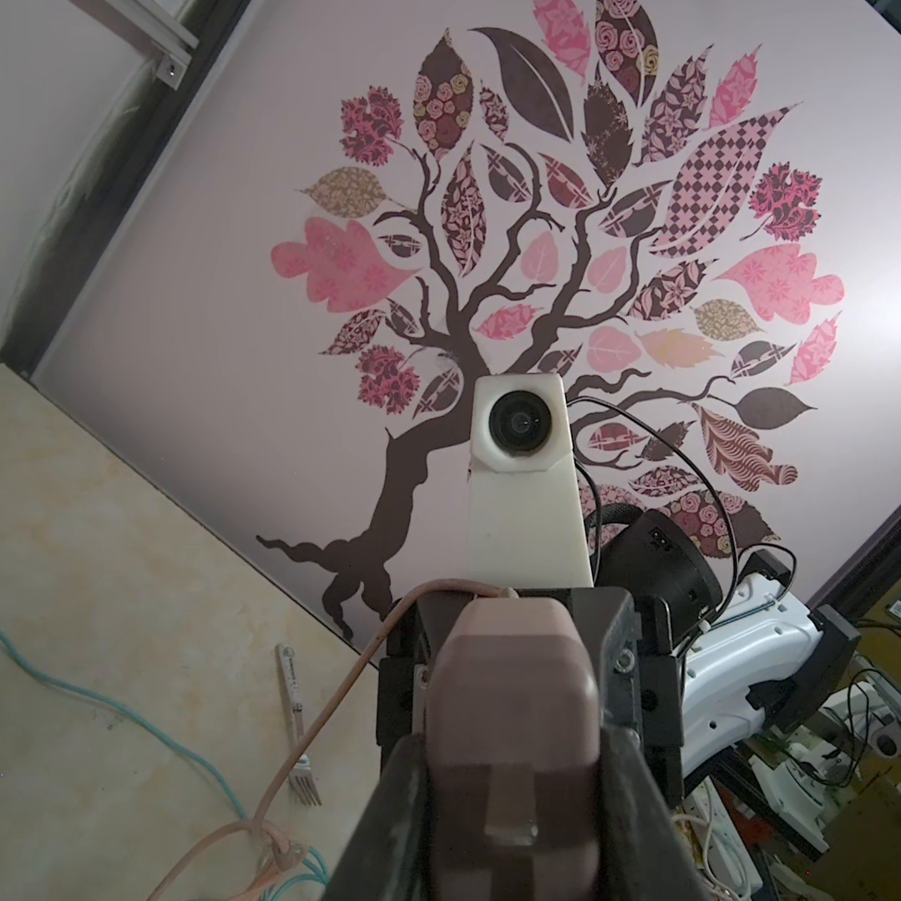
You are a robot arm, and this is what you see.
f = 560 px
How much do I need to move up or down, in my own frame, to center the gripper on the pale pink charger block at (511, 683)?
up by 0.020 meters
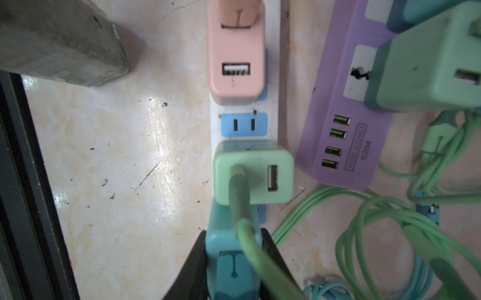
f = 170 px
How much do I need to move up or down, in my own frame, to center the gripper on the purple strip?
up by 0.030 meters
